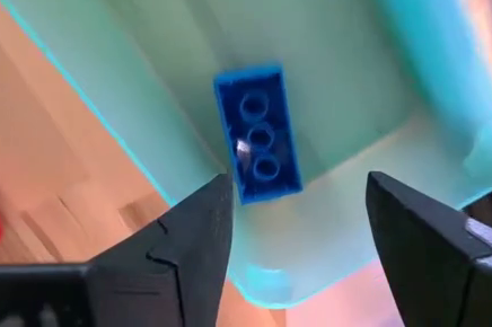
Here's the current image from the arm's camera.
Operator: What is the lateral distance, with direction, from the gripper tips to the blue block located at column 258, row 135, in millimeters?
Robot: 16 mm left.
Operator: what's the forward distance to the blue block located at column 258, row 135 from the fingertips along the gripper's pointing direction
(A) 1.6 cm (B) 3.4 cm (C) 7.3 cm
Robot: C
